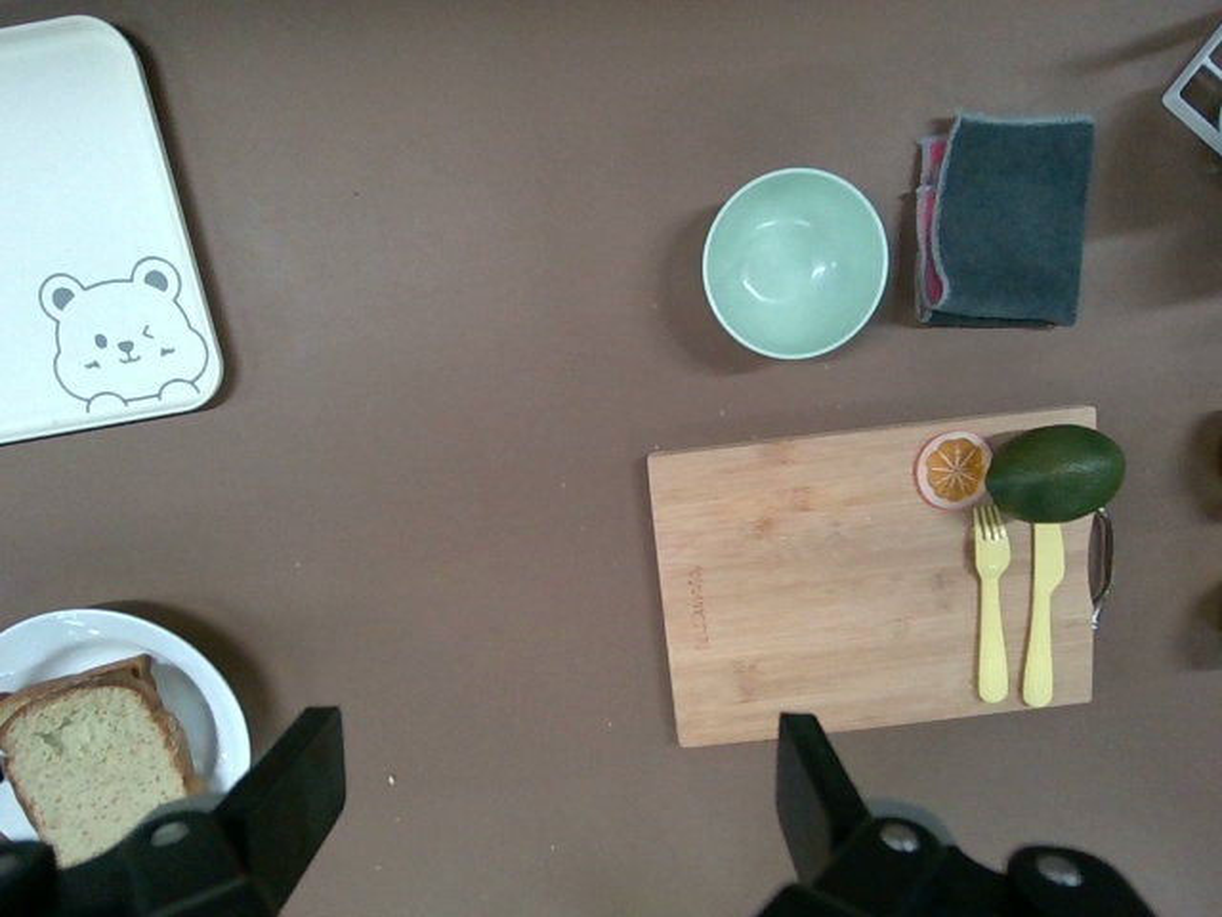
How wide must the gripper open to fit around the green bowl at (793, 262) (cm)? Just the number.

12.0

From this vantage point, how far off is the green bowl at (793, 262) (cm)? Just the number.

51.4

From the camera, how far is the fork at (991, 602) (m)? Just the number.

0.556

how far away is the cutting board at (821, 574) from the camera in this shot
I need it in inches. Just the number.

21.9

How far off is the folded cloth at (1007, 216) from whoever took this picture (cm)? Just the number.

49.9

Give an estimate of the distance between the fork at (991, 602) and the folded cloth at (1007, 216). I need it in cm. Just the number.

28.0

